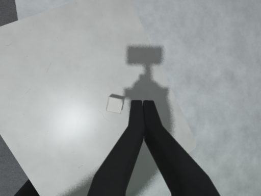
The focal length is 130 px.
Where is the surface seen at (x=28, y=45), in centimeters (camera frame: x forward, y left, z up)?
(28.7, 22.3, 11.4)

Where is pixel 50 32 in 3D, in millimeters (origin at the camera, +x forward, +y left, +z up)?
(296, 179, 147)

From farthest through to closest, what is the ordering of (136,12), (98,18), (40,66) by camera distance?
1. (136,12)
2. (98,18)
3. (40,66)

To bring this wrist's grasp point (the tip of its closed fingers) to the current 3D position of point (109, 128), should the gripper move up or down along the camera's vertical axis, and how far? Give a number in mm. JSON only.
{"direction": "down", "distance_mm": 66}

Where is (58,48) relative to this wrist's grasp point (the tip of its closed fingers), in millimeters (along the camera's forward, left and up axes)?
(190, 173, 122)

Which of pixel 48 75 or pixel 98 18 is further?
pixel 98 18

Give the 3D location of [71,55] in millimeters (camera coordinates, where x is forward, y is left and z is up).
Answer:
(306, 137, 98)

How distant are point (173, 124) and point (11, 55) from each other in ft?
1.36

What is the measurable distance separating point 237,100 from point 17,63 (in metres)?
0.60

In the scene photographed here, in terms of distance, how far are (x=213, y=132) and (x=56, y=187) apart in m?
0.44

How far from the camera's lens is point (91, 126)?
0.32 meters

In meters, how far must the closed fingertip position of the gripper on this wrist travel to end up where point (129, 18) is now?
0.31

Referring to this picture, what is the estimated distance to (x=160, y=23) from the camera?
0.35 m

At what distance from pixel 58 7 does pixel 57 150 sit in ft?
1.06

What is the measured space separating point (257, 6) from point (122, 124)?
0.57m

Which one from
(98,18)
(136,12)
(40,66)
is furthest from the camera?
(136,12)

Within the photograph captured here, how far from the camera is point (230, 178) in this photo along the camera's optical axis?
410 millimetres

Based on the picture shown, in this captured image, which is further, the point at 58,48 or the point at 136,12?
the point at 136,12

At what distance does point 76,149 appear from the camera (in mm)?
311

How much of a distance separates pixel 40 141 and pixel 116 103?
0.620 feet

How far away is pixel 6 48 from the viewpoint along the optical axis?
0.28m

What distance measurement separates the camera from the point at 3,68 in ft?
0.91

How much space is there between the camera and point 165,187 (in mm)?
363

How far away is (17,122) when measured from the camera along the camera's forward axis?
284mm

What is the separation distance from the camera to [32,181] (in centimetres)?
29.2
